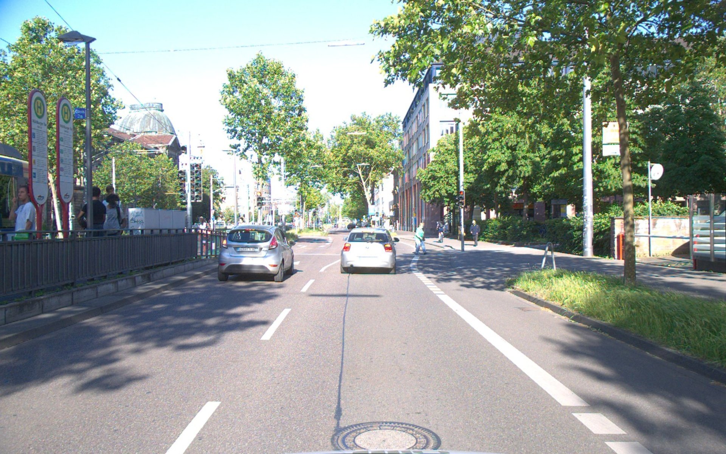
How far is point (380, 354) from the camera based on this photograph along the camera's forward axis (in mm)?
7264

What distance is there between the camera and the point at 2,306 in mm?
8238

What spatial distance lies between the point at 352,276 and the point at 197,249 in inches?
194

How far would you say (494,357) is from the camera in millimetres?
7192

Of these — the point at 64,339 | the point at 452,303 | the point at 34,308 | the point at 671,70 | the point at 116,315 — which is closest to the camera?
the point at 64,339

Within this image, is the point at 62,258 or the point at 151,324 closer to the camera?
the point at 151,324

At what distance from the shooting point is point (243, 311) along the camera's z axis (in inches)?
421

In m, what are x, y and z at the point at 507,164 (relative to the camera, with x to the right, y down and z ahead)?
(9.05, -3.70, 39.99)

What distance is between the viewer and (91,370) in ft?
20.8

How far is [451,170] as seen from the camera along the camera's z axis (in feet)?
180

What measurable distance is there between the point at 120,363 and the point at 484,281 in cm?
1226

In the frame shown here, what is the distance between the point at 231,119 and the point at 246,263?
24442 mm

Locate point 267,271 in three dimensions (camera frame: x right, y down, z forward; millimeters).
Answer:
(-2578, 1184, 15601)

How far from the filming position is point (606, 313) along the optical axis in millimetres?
9494

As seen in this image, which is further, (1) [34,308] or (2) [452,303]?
(2) [452,303]

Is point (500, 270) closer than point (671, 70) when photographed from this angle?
No

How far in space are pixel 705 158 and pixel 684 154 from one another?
64.8 inches

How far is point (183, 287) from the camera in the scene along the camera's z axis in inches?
568

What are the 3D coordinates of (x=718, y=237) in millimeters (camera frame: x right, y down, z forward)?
(10554, 392, 18453)

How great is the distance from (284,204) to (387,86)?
47457 millimetres

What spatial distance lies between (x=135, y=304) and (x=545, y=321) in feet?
24.1

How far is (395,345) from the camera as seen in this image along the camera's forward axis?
7822 millimetres

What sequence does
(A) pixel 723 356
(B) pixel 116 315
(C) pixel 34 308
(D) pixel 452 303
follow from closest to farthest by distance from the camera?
(A) pixel 723 356, (C) pixel 34 308, (B) pixel 116 315, (D) pixel 452 303
